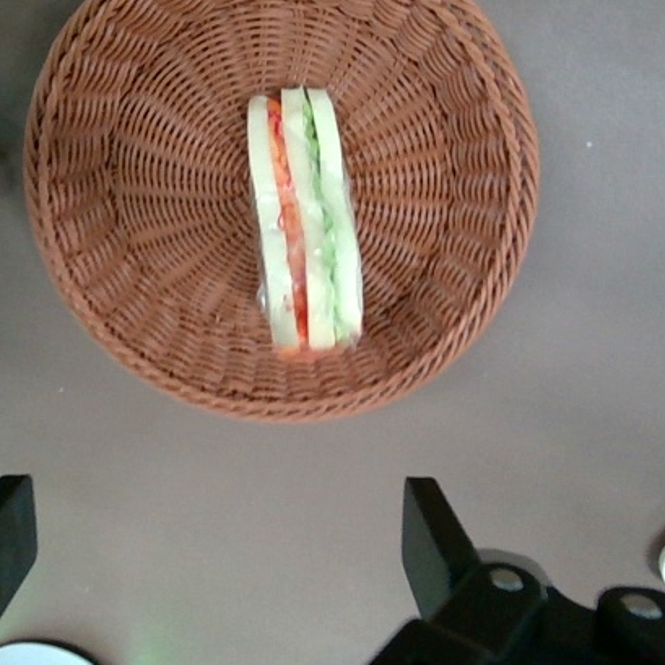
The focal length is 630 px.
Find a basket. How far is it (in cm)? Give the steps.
Location: (96, 127)
Edges: (25, 169), (538, 169)
Size in pixels = 538 - 25 = 513 px
Actual size ~ 29.0 cm
Depth = focal length * actual size / size in pixels = 630 * 29.0 / 513 = 35.6 cm
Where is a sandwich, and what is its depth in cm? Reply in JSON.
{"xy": [304, 220], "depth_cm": 32.6}
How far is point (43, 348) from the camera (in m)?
0.479
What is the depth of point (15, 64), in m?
0.397
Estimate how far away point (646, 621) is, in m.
0.091
